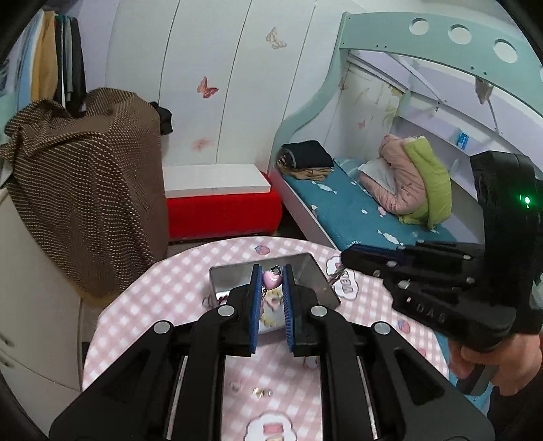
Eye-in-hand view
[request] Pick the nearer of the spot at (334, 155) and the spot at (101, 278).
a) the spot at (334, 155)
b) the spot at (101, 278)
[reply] b
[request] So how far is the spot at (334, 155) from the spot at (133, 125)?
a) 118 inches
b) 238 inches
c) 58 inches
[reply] c
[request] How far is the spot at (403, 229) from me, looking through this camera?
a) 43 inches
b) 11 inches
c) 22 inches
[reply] a
